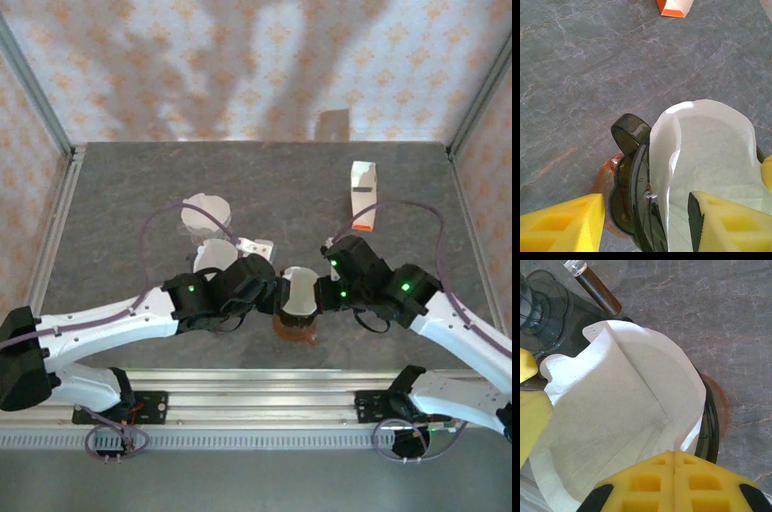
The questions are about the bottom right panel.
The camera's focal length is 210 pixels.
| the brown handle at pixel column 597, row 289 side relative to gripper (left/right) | left |
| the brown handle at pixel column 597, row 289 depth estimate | 0.241 m |
